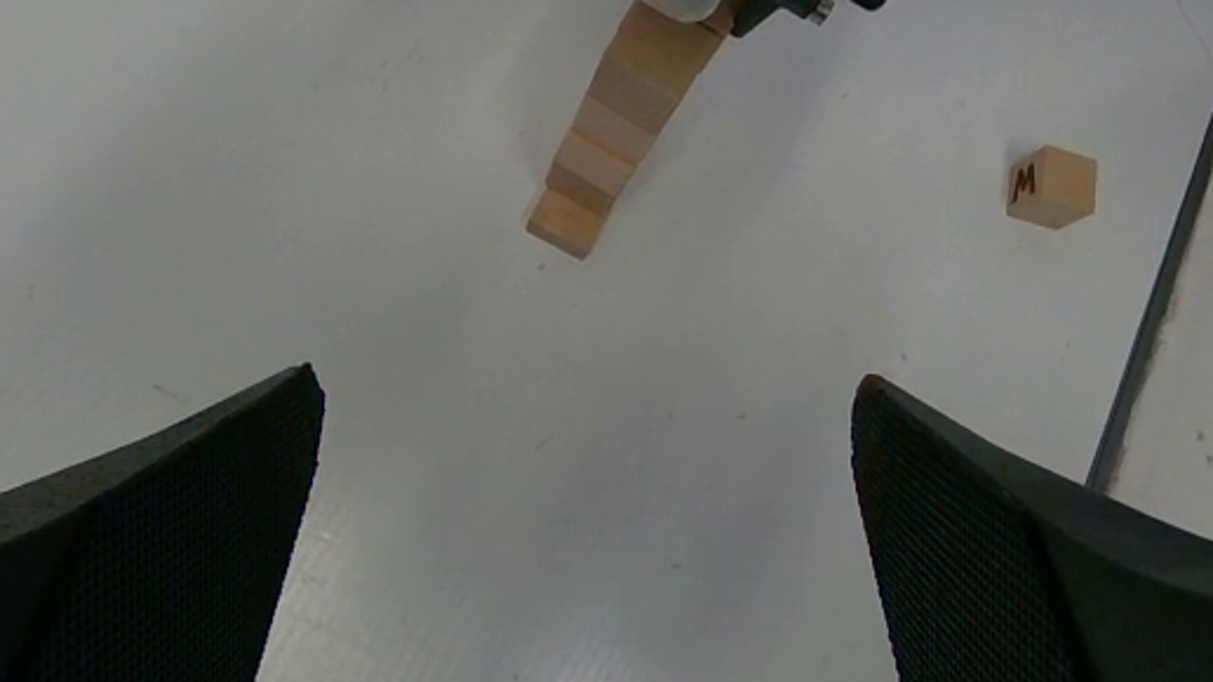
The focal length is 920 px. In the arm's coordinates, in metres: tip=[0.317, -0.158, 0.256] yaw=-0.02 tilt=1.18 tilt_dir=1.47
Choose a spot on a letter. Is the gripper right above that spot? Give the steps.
Letter: pixel (1051, 186)
Where the gripper would land: (489, 491)
Offset right in the picture: about 0.268 m
Offset up in the picture: about 0.151 m
Picture right, in the arm's axes = (cos(yaw), sin(yaw)) = (cos(-0.02), sin(-0.02)) = (1.000, -0.020)
Picture up, in the arm's axes = (-sin(yaw), cos(yaw)) = (0.020, 1.000)
Move = offset right * picture right + offset up * picture up = 0.268 * (1.000, -0.020) + 0.151 * (0.020, 1.000) = (0.271, 0.146) m
Target = tip + move = (0.317, -0.158) + (0.271, 0.146) = (0.588, -0.012) m
Distance to move = sqrt(0.271^2 + 0.146^2) = 0.308 m
Lined up (within 0.02 m)? 0.308 >= 0.02, so no
